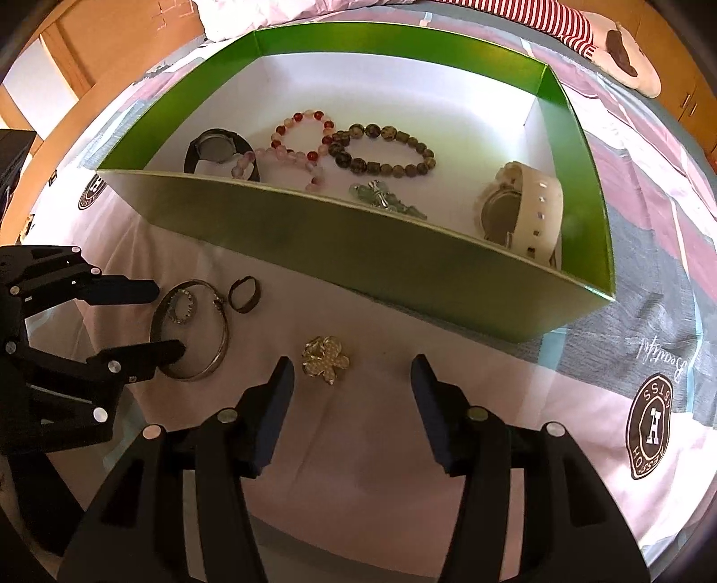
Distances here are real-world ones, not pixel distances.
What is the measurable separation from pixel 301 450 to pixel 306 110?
249 mm

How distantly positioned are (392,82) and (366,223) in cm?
20.8

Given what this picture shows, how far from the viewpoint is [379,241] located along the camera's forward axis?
8.7 centimetres

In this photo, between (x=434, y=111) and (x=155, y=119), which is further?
(x=434, y=111)

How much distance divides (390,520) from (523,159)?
9.90 inches

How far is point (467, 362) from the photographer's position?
0.125 meters

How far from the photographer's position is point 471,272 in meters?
0.083

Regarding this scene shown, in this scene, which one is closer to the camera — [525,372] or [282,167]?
[525,372]

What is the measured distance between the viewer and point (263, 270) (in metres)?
0.150

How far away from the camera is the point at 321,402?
0.406ft

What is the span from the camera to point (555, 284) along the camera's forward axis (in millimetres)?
68

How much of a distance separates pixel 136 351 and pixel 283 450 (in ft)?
0.296

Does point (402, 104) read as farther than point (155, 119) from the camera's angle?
Yes

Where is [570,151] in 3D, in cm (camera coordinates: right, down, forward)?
(11.6, -7.5, 9.9)

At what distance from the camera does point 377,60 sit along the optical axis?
17.7cm

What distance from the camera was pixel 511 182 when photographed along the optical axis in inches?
4.40

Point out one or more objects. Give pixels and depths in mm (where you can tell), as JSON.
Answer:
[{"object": "bedsheet", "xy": [403, 448], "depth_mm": 113}, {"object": "gold flower brooch", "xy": [324, 358], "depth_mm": 129}, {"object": "metal bangle", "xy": [224, 345]}, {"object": "white watch", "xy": [524, 206], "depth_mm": 87}, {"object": "dark ring", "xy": [244, 294]}, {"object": "striped plush toy", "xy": [618, 45]}]

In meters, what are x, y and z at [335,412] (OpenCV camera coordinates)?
(-0.009, 0.056, 0.122)
